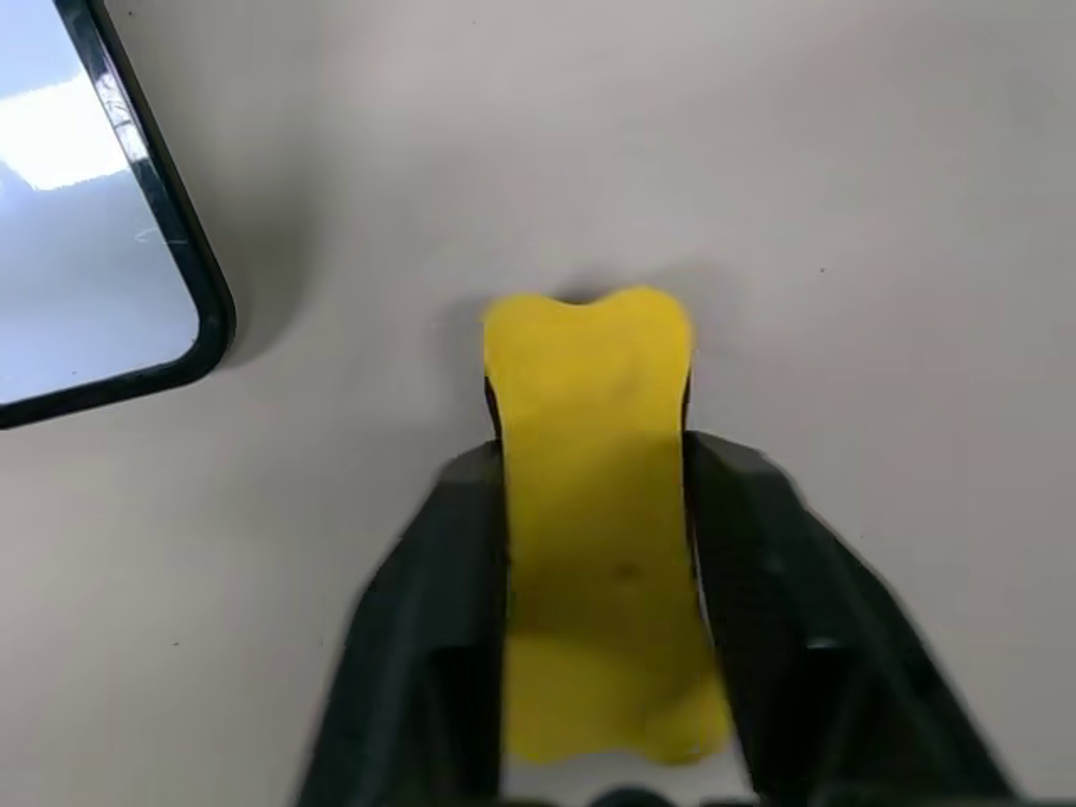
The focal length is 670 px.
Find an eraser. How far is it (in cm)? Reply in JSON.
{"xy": [592, 505], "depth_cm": 9.1}
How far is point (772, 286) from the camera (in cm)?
11.5
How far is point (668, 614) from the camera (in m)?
0.09
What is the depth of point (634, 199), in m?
0.11
